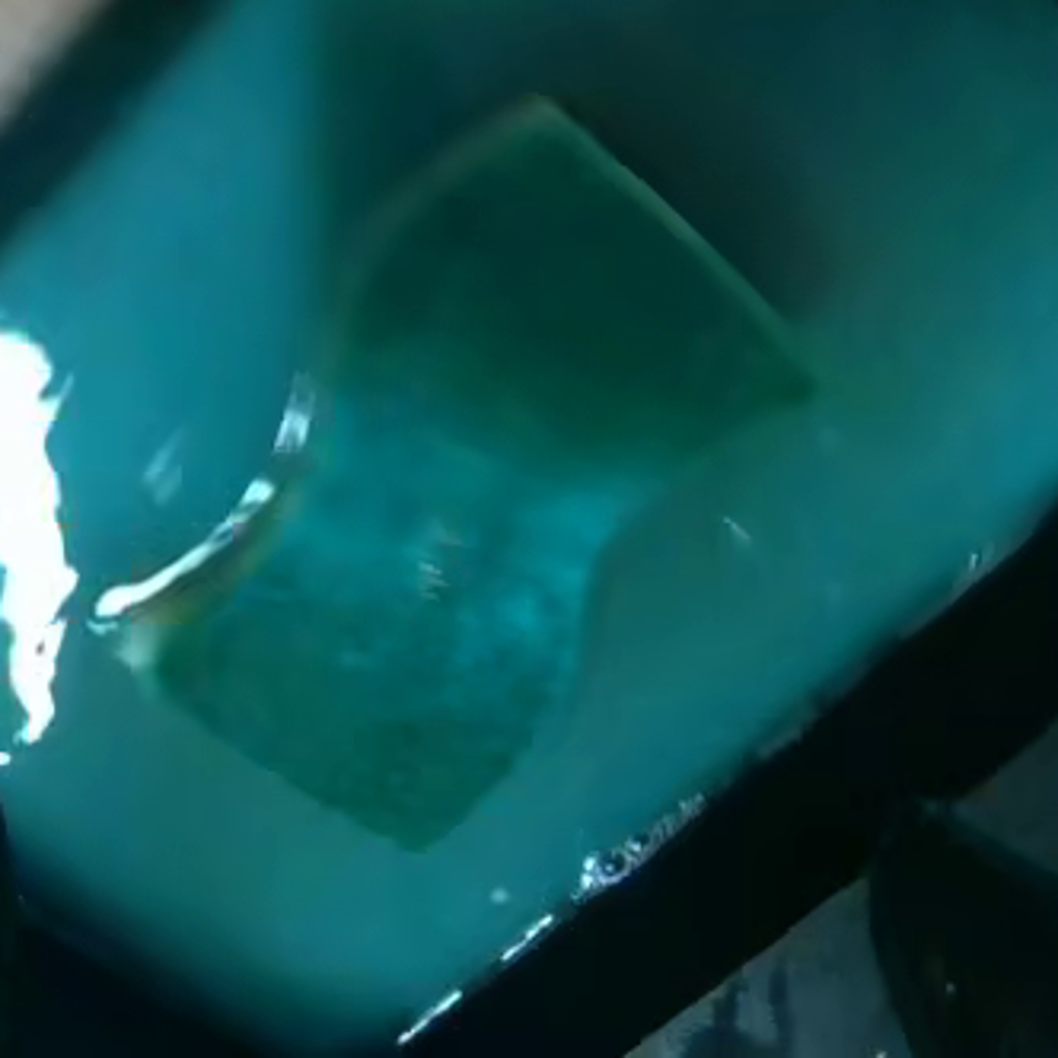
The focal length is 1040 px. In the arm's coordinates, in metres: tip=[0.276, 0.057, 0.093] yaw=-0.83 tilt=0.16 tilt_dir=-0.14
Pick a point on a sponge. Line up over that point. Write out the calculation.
Sponge: pixel (470, 514)
Going straight down, the gripper lands at: (377, 511)
Error right in the image ≈ 0.016 m
Error up in the image ≈ -0.001 m
Image right, in the arm's axes = (cos(yaw), sin(yaw)) = (cos(-0.83), sin(-0.83)) = (0.675, -0.738)
Image up, in the arm's axes = (-sin(yaw), cos(yaw)) = (0.738, 0.675)
Move = error right × image right + error up × image up = 0.016 × (0.675, -0.738) + (-0.001) × (0.738, 0.675) = (0.010, -0.012) m
Target = tip + move = (0.276, 0.057) + (0.010, -0.012) = (0.286, 0.045) m
Distance to move = √(0.010² + (-0.012)²) = 0.016 m
Lined up before the move (within 0.02 m)? 0.016 < 0.02, so yes
